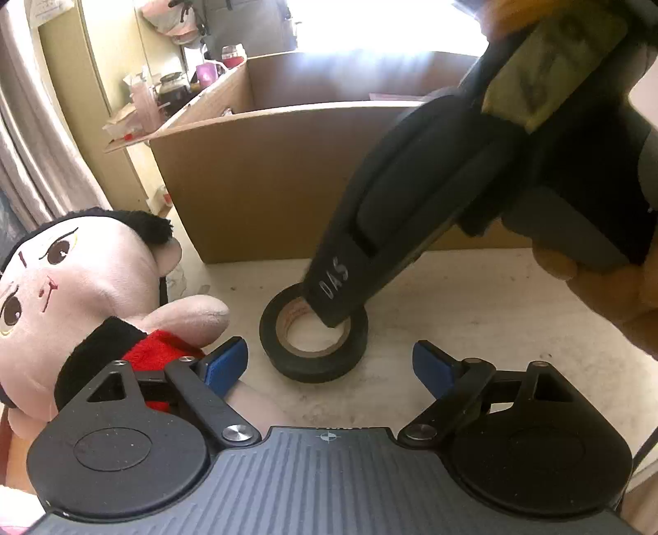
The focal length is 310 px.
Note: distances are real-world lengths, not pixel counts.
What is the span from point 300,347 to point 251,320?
4.2 centimetres

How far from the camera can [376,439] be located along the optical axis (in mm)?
63

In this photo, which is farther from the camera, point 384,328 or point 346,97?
point 346,97

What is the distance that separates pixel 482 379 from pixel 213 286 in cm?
19.2

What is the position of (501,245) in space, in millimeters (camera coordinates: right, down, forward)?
(136, -23, 230)

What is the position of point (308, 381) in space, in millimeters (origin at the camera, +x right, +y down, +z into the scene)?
(-15, 59, 166)

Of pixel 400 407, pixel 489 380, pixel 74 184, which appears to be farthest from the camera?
pixel 74 184

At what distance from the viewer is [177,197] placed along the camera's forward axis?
0.175m

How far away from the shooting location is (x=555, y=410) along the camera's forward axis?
0.061 metres

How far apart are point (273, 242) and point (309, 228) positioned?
0.029 m

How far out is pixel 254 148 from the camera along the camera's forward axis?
0.150 metres

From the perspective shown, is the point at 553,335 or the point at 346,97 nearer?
the point at 553,335

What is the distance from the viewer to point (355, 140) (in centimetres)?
14.7

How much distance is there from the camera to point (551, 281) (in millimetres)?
210

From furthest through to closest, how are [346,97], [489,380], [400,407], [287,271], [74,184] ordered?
[74,184], [346,97], [287,271], [400,407], [489,380]

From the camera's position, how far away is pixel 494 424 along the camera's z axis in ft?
0.201

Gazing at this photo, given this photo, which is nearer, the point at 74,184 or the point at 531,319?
the point at 531,319

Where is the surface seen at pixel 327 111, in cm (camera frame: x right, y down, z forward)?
(-0.4, -7.8, 13.6)

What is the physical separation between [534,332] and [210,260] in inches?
9.53

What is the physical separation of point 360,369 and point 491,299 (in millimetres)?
107

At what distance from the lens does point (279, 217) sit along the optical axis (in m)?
0.189

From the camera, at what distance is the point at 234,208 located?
0.183m

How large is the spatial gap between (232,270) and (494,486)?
217 millimetres
